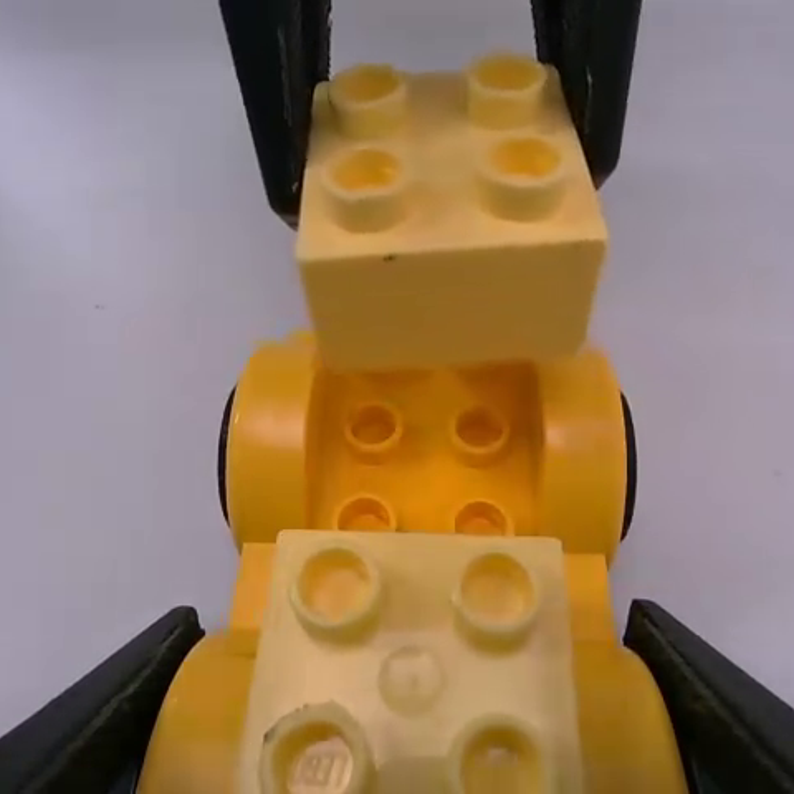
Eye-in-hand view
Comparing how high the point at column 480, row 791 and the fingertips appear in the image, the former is lower.
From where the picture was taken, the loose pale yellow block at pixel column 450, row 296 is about 7.1 cm away.
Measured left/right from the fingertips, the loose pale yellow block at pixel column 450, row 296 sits 0.4 cm right.
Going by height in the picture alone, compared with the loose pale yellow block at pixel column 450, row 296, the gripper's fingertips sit lower.
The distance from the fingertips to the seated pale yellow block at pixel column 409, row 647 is 3.1 cm.
